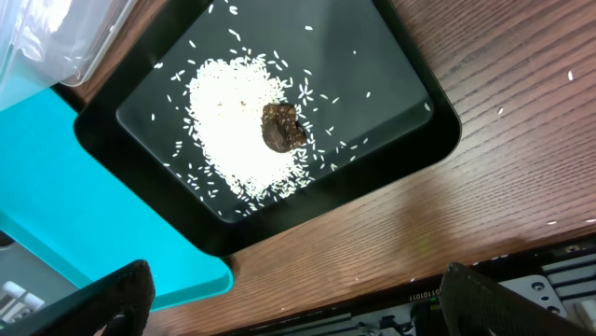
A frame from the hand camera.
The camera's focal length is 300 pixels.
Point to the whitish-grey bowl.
Whitish-grey bowl not found.

What's the as-the-crow-flies distance from the black tray at (391, 111) to point (335, 139)?
5.1 cm.

distance from camera to point (223, 273)?
40.5 cm.

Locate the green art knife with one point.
Not found.

